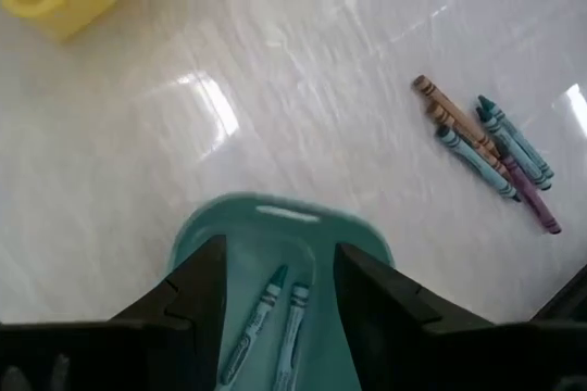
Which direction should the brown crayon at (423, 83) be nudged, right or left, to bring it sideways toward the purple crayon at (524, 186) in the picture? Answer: Right.
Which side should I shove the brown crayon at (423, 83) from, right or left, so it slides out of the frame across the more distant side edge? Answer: Right.
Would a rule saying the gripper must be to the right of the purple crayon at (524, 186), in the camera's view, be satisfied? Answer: No.
